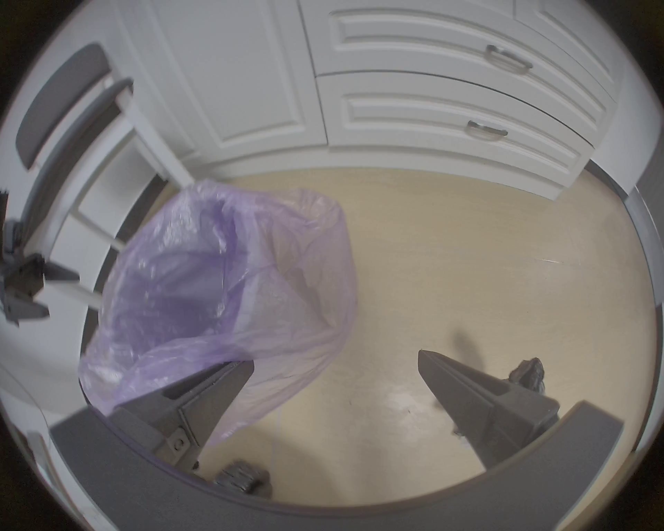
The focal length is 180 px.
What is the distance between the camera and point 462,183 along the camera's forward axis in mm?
414

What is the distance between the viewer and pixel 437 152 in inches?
15.07

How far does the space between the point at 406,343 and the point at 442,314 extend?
0.285 feet

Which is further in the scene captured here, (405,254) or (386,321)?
(405,254)

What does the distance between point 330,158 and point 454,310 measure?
0.498 m

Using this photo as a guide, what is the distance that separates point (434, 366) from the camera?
2.90 inches

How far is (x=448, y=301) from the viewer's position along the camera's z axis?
0.979 ft

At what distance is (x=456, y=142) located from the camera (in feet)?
1.102

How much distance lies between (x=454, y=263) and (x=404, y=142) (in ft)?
1.041

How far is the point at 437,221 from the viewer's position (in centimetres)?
37.5

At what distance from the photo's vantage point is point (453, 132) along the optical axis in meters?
0.314

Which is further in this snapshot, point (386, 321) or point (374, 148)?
point (374, 148)

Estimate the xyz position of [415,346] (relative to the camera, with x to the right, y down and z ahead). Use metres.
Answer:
(0.145, 0.139, 0.277)

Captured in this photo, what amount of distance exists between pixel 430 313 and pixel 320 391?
0.784ft

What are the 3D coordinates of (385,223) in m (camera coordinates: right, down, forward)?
(0.122, -0.097, 0.394)

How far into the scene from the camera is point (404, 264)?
34.6 cm

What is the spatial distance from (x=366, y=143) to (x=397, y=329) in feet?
1.453

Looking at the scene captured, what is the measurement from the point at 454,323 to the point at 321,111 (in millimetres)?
539

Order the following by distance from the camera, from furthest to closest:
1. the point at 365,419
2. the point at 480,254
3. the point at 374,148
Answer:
1. the point at 374,148
2. the point at 480,254
3. the point at 365,419

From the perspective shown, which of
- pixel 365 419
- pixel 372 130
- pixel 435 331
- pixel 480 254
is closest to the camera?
pixel 365 419

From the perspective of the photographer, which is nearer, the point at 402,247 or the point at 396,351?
the point at 396,351

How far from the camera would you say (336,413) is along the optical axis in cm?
24.9

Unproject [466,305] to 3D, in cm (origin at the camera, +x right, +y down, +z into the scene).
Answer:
(25.5, 7.4, 28.8)
